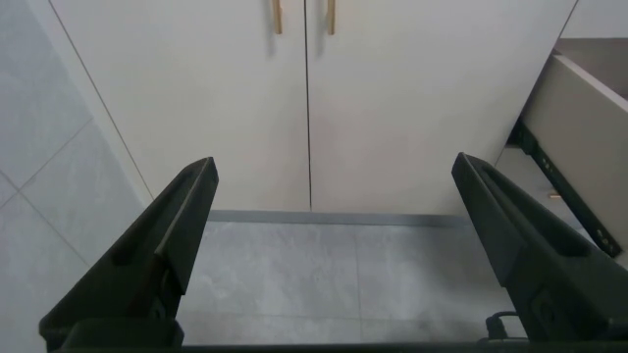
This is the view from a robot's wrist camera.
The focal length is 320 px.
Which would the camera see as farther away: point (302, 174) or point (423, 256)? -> point (423, 256)
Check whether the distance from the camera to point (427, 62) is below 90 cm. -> yes
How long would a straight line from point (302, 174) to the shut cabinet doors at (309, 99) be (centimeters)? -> roughly 20.1 cm
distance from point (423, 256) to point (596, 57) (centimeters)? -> roughly 57.9 cm
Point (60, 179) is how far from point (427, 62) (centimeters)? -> roughly 69.2 cm
